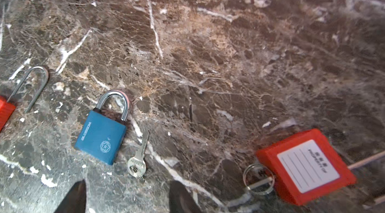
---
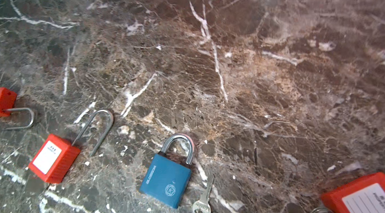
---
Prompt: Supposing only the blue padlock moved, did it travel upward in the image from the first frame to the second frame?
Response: no

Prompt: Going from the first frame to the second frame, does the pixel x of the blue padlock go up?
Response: yes

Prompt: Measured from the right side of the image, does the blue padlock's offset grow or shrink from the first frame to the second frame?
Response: shrink

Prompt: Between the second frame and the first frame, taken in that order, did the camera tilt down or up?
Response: down

